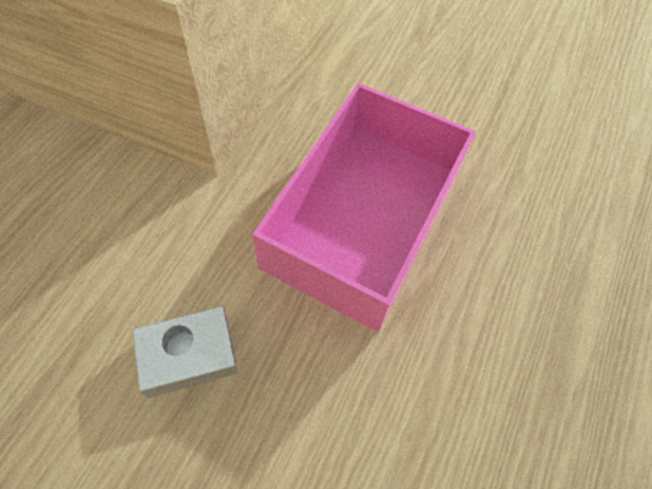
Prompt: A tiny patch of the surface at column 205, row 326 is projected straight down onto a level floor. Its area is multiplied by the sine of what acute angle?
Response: 90°

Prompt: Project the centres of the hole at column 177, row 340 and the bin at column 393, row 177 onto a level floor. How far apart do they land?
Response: 192 mm

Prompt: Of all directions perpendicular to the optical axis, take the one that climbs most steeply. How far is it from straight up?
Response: 63°

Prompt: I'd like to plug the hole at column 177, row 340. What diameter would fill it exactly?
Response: 24 mm

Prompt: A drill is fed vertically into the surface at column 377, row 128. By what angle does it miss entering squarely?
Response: 89°

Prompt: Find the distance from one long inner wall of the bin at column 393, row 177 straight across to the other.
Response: 106 mm

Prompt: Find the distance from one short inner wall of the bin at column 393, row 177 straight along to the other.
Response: 171 mm

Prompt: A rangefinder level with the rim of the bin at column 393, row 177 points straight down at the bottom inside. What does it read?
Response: 59 mm

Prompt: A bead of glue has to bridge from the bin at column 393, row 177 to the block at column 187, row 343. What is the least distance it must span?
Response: 48 mm

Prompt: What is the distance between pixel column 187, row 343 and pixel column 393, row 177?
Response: 237 mm

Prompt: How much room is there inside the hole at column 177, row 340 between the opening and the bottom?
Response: 19 mm

